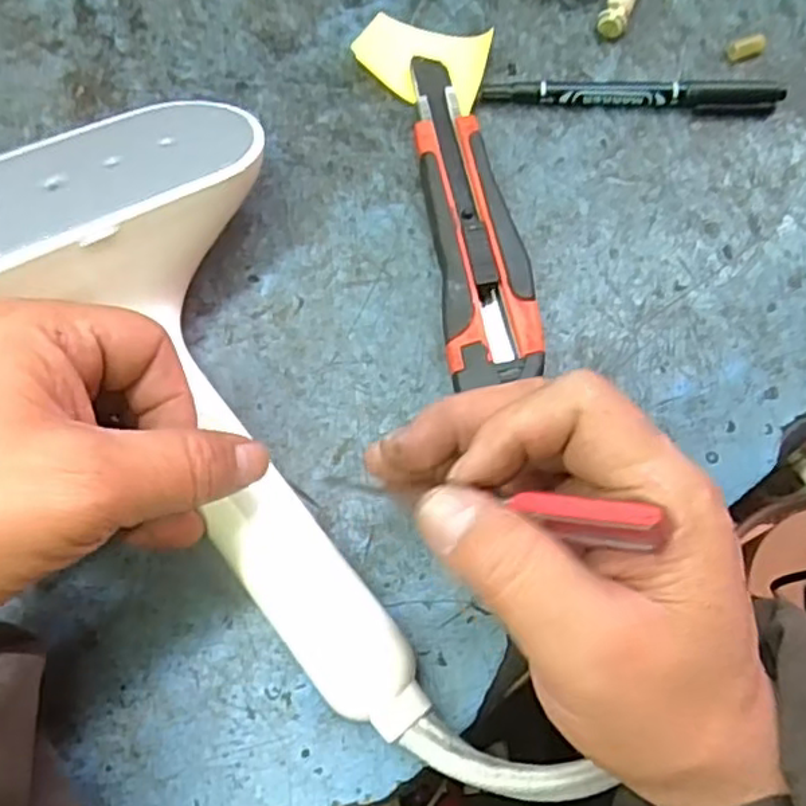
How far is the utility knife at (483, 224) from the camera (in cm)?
34.3
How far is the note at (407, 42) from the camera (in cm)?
37.0
